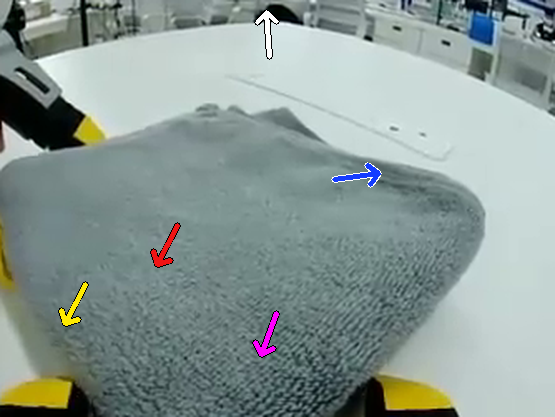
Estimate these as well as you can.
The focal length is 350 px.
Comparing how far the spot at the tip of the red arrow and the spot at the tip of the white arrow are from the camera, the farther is the spot at the tip of the white arrow.
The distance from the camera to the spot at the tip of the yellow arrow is 0.09 m.
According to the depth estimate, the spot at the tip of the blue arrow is 0.16 m from the camera.
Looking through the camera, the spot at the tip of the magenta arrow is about 0.09 m away.
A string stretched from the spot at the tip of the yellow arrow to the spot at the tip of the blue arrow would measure 0.14 m.
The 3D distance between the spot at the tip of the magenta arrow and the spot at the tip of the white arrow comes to 2.78 m.
